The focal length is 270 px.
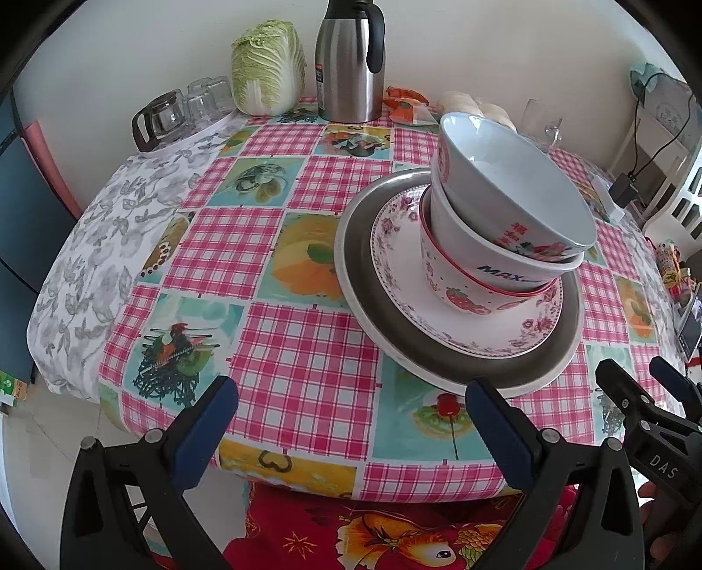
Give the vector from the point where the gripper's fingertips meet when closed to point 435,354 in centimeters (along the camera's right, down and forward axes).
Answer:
(5.5, -0.1, 3.2)

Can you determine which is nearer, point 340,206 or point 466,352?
point 466,352

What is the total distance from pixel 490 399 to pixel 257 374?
17.9 centimetres

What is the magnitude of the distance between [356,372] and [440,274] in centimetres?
10.2

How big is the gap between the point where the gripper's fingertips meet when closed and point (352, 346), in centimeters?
9.4

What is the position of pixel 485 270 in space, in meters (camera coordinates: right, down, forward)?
(0.073, -0.016, 0.132)

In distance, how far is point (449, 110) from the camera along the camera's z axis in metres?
0.356

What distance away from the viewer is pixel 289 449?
0.179m

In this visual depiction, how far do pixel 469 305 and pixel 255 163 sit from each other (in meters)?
0.357

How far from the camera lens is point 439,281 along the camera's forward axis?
175 mm

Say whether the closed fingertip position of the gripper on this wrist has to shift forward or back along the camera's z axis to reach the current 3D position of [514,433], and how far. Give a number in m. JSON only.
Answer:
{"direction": "back", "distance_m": 0.065}

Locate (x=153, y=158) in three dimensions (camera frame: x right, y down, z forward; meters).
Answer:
(-0.418, -0.305, 0.400)

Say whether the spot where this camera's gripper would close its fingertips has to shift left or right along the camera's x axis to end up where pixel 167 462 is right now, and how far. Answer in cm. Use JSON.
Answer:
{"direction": "left", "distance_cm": 5.2}

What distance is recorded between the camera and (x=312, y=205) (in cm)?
30.4

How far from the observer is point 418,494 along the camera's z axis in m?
0.168

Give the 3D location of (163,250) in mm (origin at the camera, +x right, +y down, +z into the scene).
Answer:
(-234, -65, 277)

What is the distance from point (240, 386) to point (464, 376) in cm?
17.1

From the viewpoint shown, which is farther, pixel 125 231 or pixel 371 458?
pixel 125 231

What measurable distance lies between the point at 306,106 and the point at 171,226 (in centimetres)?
39.5

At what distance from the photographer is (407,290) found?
208 millimetres

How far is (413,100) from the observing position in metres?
0.399

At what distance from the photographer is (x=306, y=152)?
0.363 metres

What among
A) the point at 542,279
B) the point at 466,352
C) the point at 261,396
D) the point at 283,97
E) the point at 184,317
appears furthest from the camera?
the point at 283,97

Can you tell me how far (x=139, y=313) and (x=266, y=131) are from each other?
37.2 cm

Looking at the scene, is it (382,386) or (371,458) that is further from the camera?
(382,386)

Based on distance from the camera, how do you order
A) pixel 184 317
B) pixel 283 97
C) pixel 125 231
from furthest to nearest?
pixel 283 97, pixel 125 231, pixel 184 317

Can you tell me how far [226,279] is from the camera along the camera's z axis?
0.256 meters
